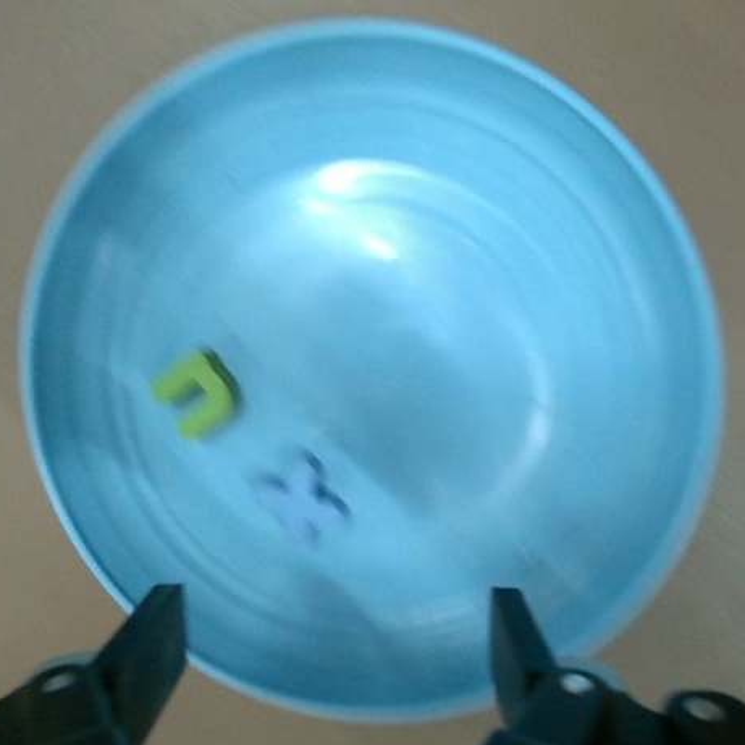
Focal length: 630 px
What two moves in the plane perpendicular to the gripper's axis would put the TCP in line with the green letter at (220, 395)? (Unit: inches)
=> left 1.5 and up 2.3
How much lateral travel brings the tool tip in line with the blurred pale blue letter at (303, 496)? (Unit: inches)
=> left 0.5
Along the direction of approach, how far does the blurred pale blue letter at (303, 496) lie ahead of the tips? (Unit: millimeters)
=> 42
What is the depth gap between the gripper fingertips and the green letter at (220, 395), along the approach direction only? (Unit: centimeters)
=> 3.9
